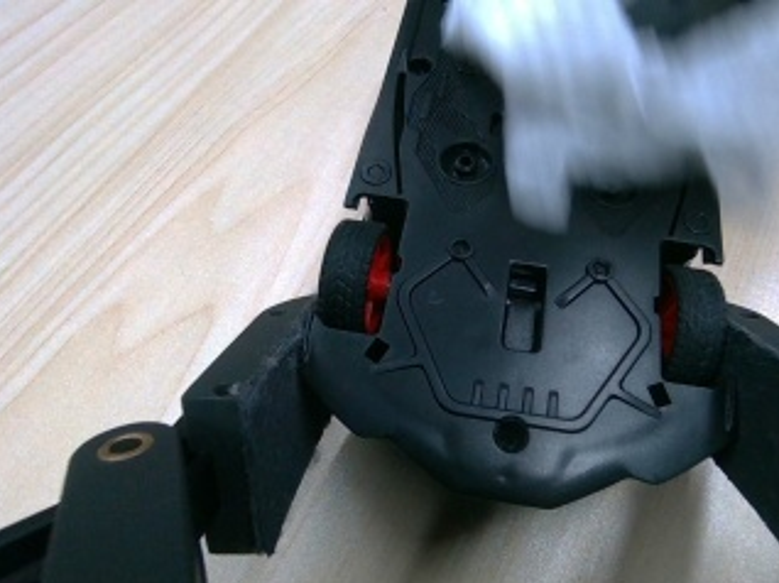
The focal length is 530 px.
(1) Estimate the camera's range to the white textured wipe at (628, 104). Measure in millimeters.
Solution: Approx. 71 millimeters.
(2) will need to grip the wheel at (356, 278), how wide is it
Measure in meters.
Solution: Approx. 0.010 meters.
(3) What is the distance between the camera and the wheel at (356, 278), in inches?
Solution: Approx. 3.1 inches.
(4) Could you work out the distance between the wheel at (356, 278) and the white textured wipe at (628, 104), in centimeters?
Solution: Approx. 4.5 centimeters.
